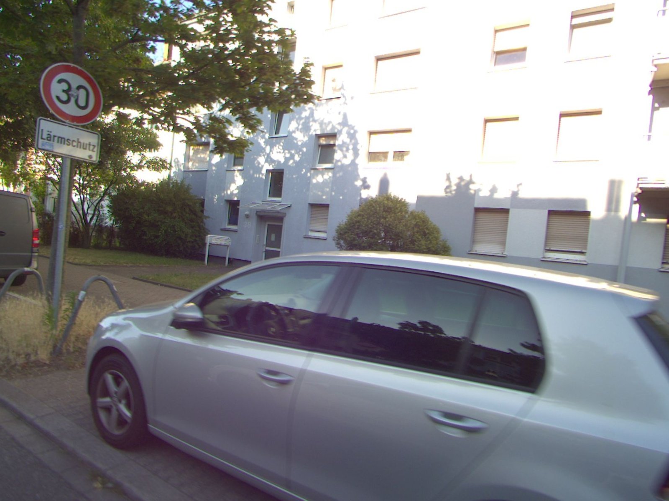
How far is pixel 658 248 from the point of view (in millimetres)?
10656

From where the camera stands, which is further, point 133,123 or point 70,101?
point 133,123

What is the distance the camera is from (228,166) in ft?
65.1

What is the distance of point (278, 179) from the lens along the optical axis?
19742 mm

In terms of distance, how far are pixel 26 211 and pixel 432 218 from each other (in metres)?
11.0

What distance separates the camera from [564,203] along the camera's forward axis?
466 inches

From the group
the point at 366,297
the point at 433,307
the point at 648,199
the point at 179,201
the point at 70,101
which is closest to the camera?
the point at 433,307

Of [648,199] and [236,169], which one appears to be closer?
[648,199]

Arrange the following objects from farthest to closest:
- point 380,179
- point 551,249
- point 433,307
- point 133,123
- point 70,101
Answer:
point 380,179
point 551,249
point 133,123
point 70,101
point 433,307

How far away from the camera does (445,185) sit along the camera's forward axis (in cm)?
1369

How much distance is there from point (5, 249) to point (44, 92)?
4.87 meters

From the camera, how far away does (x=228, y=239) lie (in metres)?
19.6

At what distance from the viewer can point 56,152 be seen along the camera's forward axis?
4285 millimetres

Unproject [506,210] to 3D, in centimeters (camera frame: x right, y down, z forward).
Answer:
(534, -118, 1290)

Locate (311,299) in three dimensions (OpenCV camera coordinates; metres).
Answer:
(-0.21, 0.43, 3.76)

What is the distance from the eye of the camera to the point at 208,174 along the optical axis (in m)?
20.5

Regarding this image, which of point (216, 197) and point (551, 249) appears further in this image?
point (216, 197)

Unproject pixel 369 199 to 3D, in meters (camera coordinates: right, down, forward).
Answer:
(1.33, -1.84, 15.69)

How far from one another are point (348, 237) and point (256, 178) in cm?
838

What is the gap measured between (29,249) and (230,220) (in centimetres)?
1233

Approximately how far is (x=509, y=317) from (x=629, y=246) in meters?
10.5

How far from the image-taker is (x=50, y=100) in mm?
4212

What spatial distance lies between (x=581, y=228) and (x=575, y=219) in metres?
0.31
